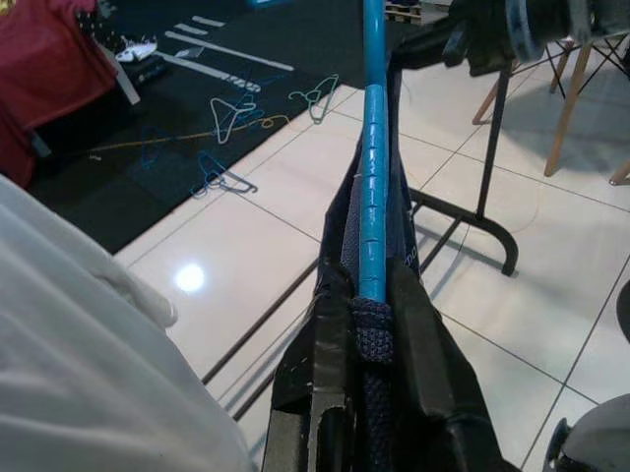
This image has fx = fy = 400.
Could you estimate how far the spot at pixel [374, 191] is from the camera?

0.12 m

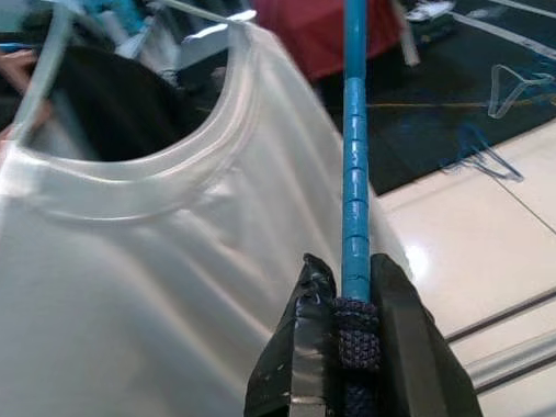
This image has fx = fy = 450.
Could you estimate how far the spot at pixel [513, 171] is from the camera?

1.14 m

